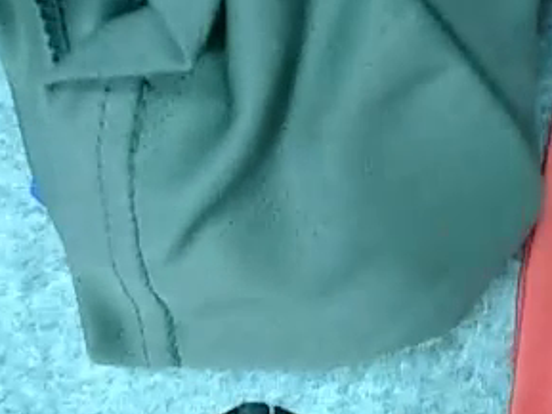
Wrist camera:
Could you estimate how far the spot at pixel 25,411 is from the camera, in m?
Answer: It's 0.19 m away.
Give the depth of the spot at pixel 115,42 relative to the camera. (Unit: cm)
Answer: The depth is 14 cm.
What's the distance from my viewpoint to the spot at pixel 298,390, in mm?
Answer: Its depth is about 189 mm.
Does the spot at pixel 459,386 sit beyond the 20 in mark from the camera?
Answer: nope
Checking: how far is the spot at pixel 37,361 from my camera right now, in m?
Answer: Maybe 0.19 m.
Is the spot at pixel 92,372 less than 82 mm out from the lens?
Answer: nope
